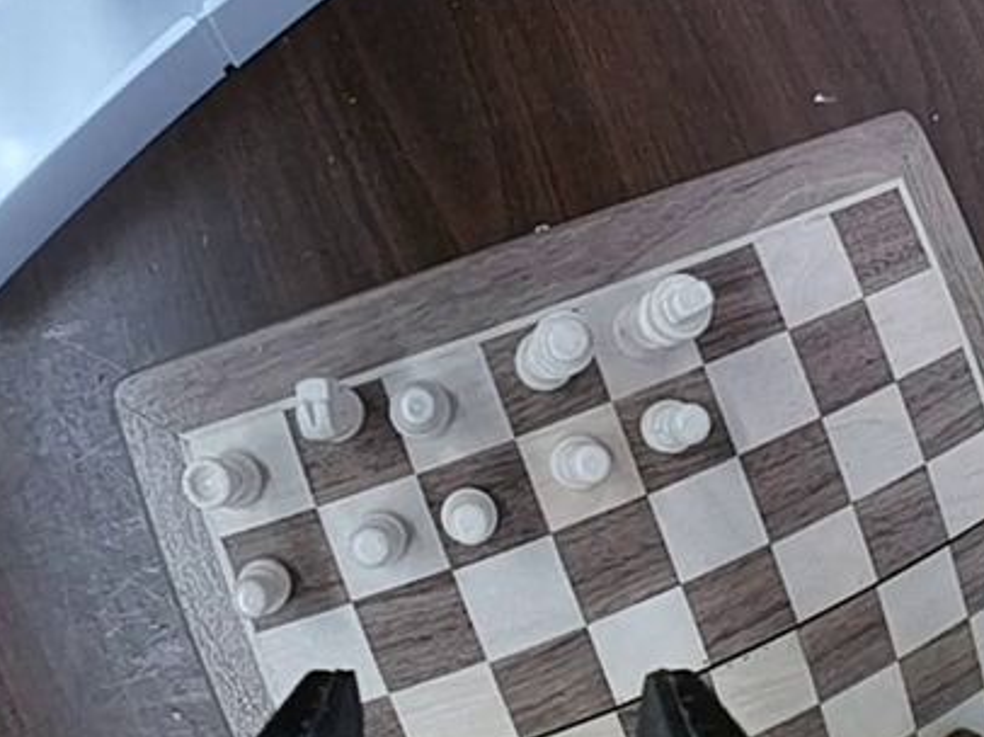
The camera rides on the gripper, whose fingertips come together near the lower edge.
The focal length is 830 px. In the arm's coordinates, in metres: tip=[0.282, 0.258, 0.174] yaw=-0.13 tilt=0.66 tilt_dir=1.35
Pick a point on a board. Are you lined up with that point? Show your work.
Board: at (536, 600)
Going straight down, the gripper lands at: (466, 580)
Gap right in the image ≈ 0.020 m
Gap up in the image ≈ -0.006 m
Image right, in the arm's axes = (cos(yaw), sin(yaw)) = (cos(-0.13), sin(-0.13)) = (0.992, -0.130)
Image up, in the arm's axes = (-sin(yaw), cos(yaw)) = (0.130, 0.992)
Move = gap right × image right + gap up × image up = 0.020 × (0.992, -0.130) + (-0.006) × (0.130, 0.992) = (0.019, -0.009) m
Target = tip + move = (0.282, 0.258) + (0.019, -0.009) = (0.301, 0.249) m
Distance to move = √(0.019² + (-0.009)²) = 0.021 m
Lined up (within 0.02 m)? 0.021 ≥ 0.02, so no
